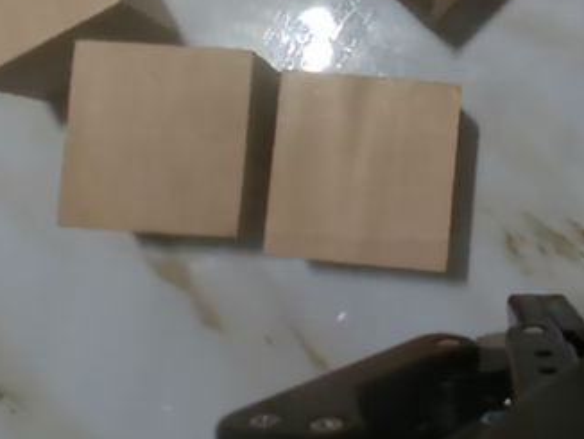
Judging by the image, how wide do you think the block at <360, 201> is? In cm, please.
5.7 cm.
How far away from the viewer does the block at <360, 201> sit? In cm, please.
25.7 cm.
